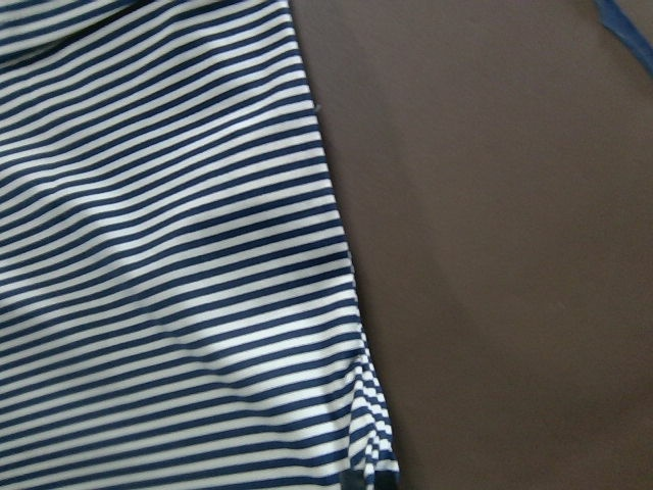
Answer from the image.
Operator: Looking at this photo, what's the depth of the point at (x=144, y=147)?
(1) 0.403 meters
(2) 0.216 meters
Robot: 2
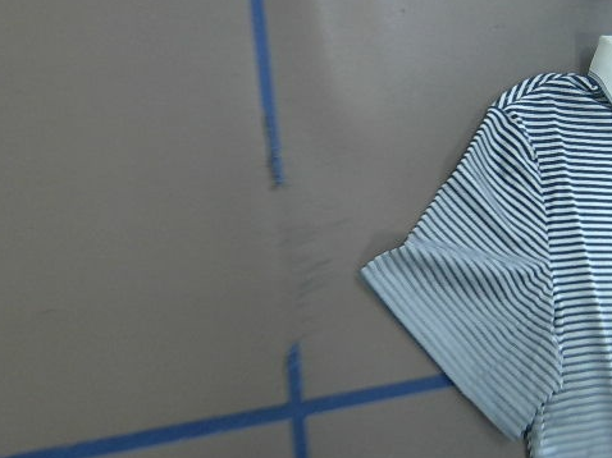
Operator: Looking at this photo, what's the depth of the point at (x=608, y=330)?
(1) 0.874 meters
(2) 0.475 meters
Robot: 2
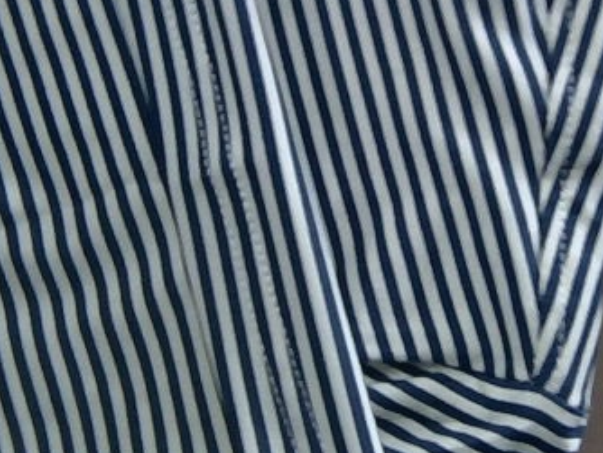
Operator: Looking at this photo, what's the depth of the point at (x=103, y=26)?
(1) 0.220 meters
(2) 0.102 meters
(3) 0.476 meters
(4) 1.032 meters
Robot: 1
